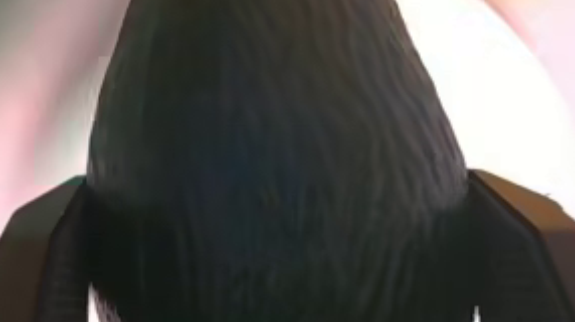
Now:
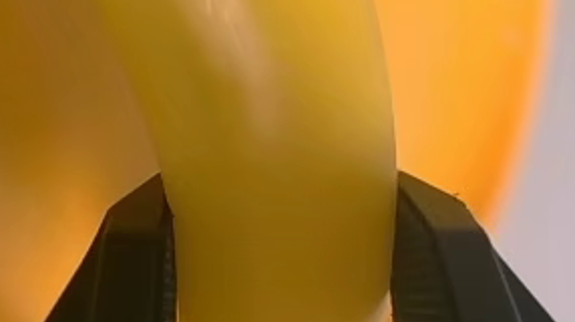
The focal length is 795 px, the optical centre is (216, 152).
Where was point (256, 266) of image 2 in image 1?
out of view
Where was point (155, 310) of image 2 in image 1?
on the gripper
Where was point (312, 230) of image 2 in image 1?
out of view
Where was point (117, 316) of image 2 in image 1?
on the gripper
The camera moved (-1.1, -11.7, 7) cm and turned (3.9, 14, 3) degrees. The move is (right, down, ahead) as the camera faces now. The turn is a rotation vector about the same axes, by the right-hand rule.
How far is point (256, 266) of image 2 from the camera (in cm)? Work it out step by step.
In image 1: out of view, so can't triangulate
Estimated depth ≈ 10.6 cm
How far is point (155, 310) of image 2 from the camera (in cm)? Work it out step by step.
In image 1: it moves with the camera, so can't triangulate
Estimated depth ≈ 8.8 cm
